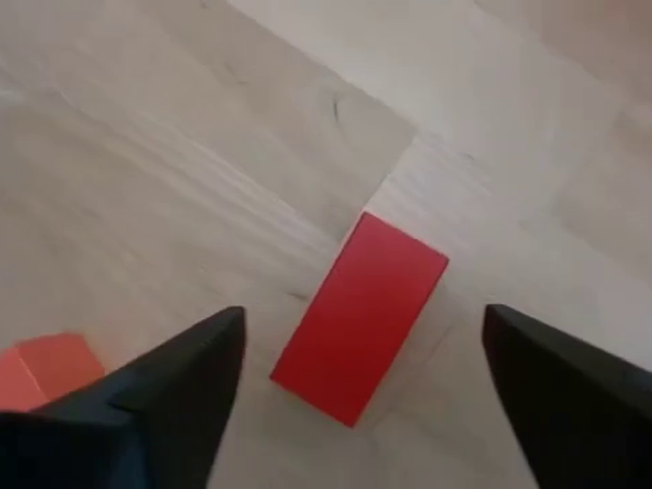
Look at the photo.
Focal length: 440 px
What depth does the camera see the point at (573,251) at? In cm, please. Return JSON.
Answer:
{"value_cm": 14.2}
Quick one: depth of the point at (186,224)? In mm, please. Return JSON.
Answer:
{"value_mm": 158}
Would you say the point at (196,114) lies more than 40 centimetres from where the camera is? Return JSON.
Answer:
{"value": false}
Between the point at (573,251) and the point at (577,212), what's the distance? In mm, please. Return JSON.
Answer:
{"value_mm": 13}
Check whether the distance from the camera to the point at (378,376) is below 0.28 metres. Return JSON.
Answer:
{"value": true}
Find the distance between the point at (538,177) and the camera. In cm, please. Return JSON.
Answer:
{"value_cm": 14.5}
